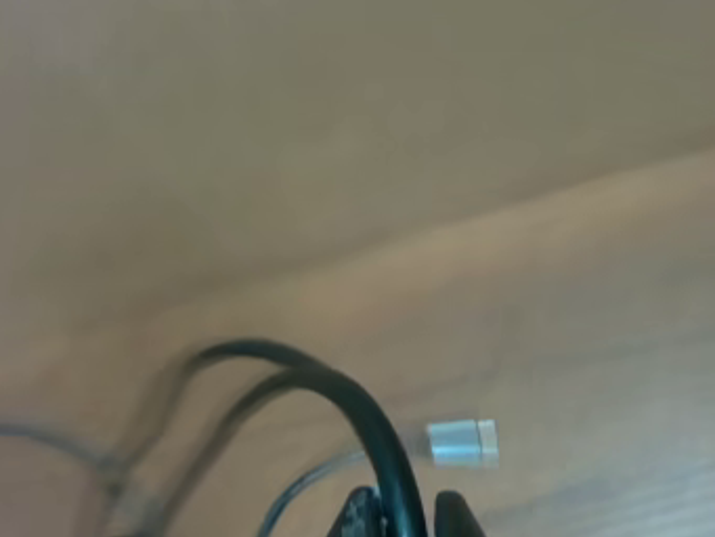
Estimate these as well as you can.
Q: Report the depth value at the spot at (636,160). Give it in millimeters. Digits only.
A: 545
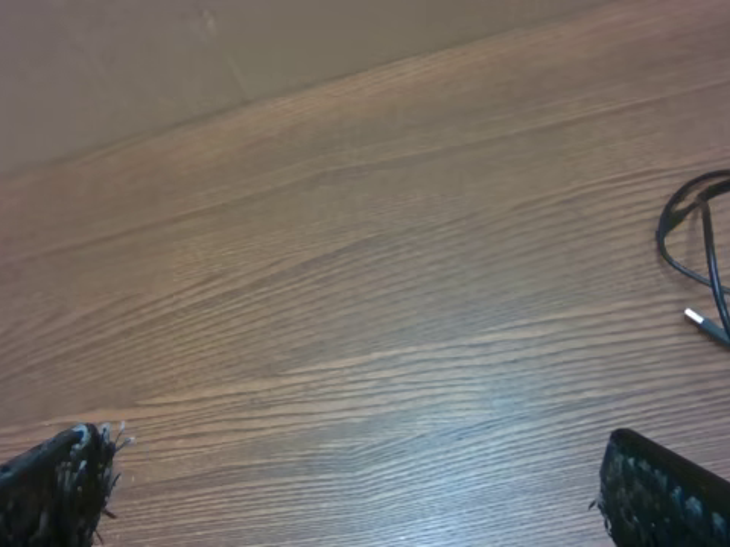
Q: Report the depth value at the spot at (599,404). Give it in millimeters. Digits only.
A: 360
